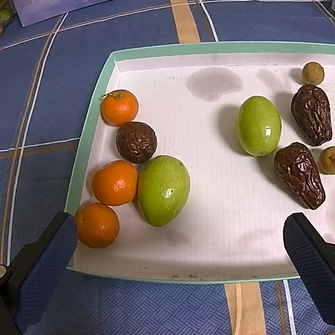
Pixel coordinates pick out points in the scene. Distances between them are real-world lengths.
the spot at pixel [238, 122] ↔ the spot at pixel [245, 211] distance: 2.9 inches.
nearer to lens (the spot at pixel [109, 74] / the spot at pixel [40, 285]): The spot at pixel [40, 285].
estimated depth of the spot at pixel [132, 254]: 8.1 inches.
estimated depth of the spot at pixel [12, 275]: 2.7 inches.
